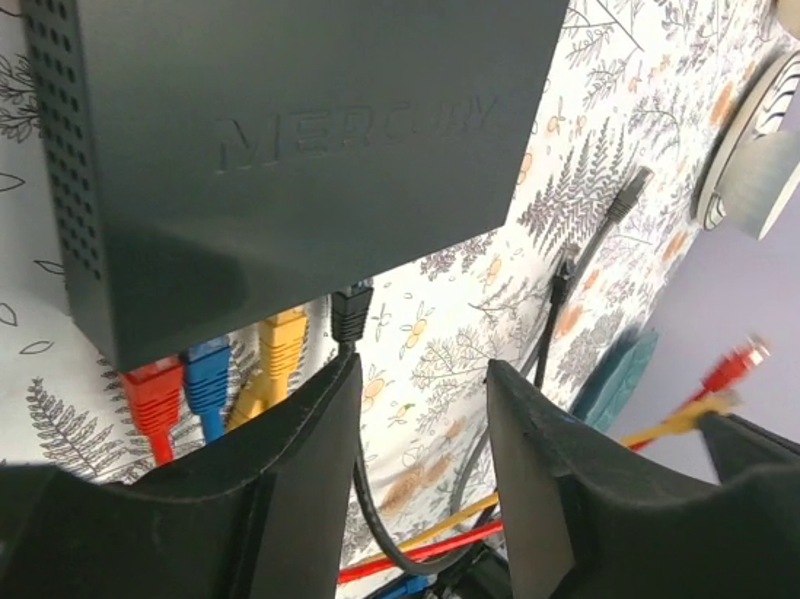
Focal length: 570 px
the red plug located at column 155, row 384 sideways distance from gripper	left: 6.8 cm
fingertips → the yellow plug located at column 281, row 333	5.2 cm
